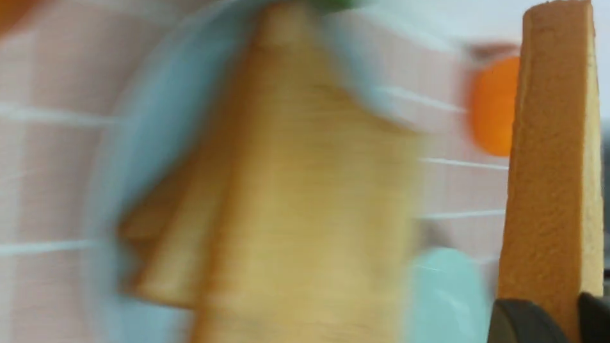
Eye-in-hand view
| camera range to the spot at (579, 262) | 11.3 centimetres |
| the spot at (498, 99) distance to camera | 42.2 centimetres |
| z offset the spot at (428, 108) from the spot at (212, 275) | 21.4 centimetres |
| estimated 3D distance, the spot at (212, 275) to the spot at (467, 251) | 31.4 centimetres |
